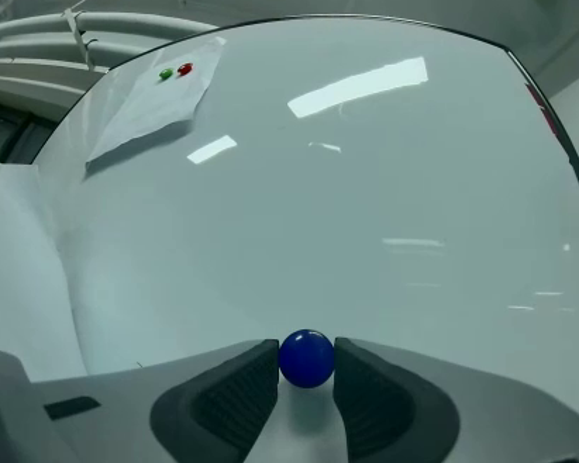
**Is there a blue magnet in view? Reply YES or NO.**
YES

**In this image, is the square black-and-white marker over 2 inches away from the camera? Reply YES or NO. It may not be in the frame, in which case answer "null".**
null

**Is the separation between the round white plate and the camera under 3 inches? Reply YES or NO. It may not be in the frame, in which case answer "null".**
null

